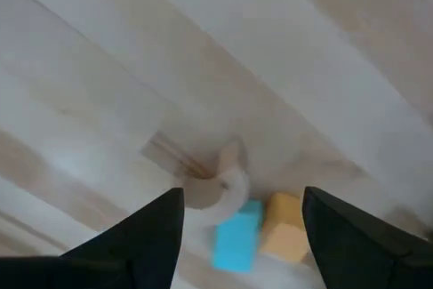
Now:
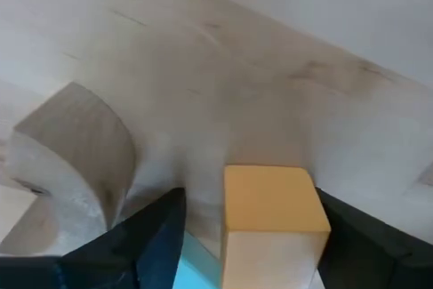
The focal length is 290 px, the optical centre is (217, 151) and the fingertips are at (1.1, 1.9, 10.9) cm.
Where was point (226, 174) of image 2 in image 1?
[277, 196]
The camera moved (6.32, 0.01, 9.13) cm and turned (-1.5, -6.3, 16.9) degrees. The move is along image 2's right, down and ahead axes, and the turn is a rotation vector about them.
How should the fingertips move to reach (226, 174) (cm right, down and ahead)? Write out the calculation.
In image 1: (277, 196)
Lens distortion: small
Without the rotation = (277, 196) rotated by (1.5, 6.3, -16.9) degrees = (320, 165)
Shift in x = 320 - 226 = 94 px
Pixels from centre = 320 - 217 = 103 px
Depth = (focal length × move right - pixels from centre × move ahead) / shift = (290 × 6.32 - 103 × 9.13) / 94 = (1832.8 - 940.39) / 94 = 892.41 / 94 = 9.5 cm
Right of the camera = (x - centre x) × depth / focal length = (226 - 217) × 9.5 / 290 = 0.3 cm
Down from the camera = (y - centre y) × depth / focal length = (174 - 151) × 9.5 / 290 = 0.8 cm
Offset = (right, down, depth) - fingertips = (0.3, 0.8, 9.5) - (1.1, 1.9, 10.9) = (-0.8, -1.1, -1.4) cm
Between the fingers? maybe
